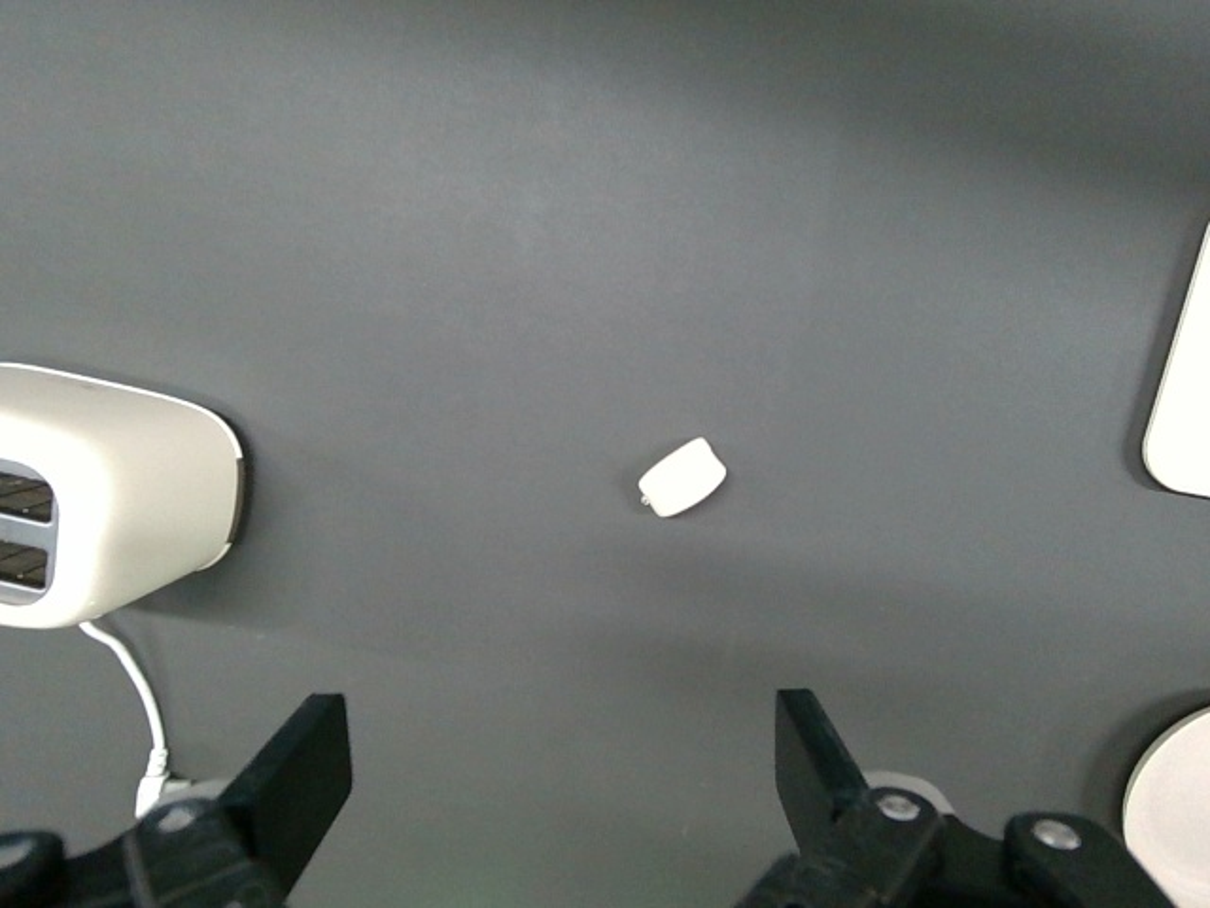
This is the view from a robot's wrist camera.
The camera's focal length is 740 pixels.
What is the Euclidean distance between the round cream plate at (1175, 810) and the small off-white bun at (681, 473)?
(1) 1.690 metres
(2) 0.910 metres
(3) 0.490 metres
Answer:
3
Let's figure out how wide the small off-white bun is.
(1) 0.026 metres
(2) 0.119 metres
(3) 0.043 metres
(4) 0.071 metres
Answer:
3
The small off-white bun: how long?
(1) 0.044 metres
(2) 0.066 metres
Answer:
2
